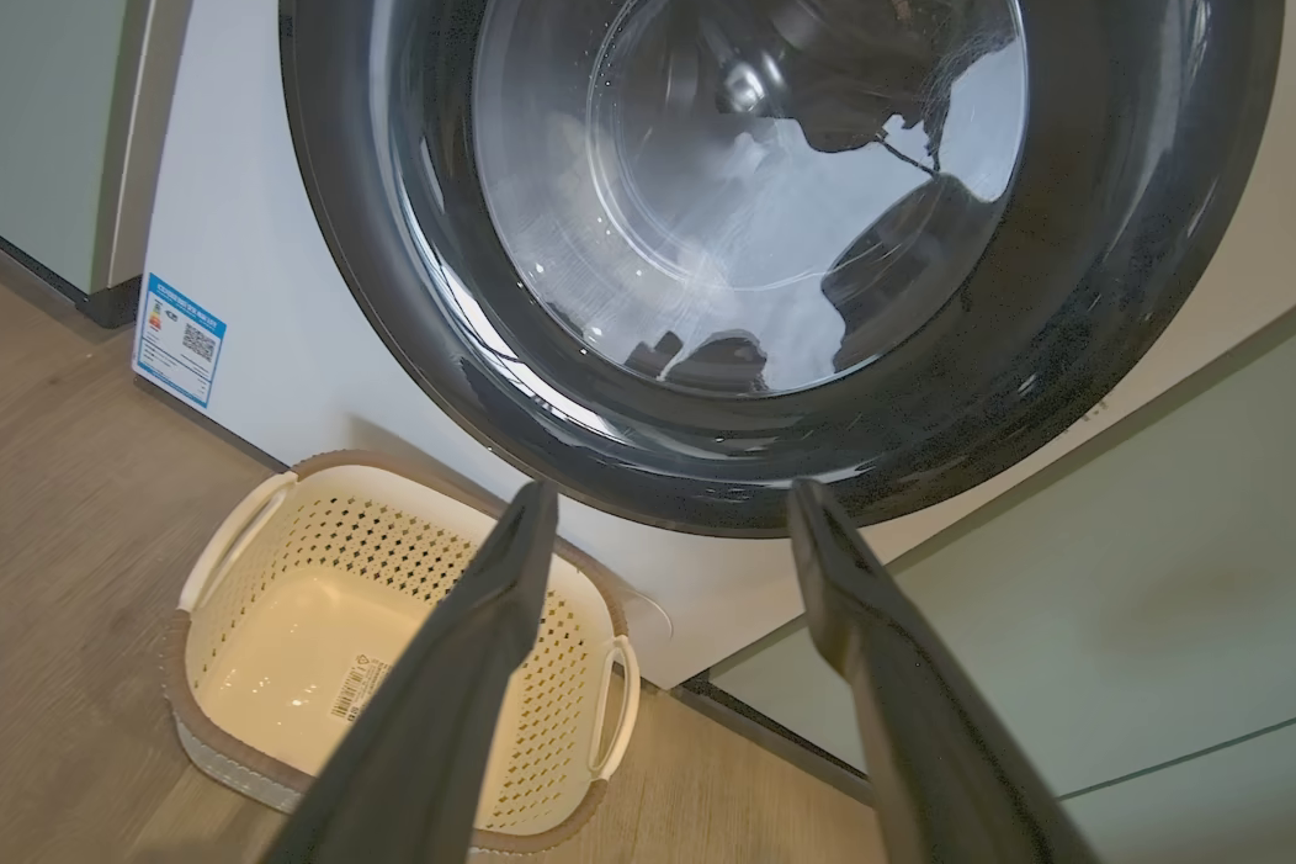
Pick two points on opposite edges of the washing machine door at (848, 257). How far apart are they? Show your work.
Actual size ≈ 48.2 cm
Opposite edges: (334, 257), (1210, 257)
Apparent size = 1210 - 334 = 876 px
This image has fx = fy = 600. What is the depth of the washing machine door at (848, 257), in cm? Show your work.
Distance from the camera = focal length × actual size / apparent size = 600 × 48.2 / 876 = 33.0 cm
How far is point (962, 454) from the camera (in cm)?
36.2
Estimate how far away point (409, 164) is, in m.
0.35
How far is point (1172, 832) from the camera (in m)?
0.66
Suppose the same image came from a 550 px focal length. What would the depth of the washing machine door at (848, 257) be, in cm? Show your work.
Distance from the camera = focal length × actual size / apparent size = 550 × 48.2 / 876 = 30.3 cm
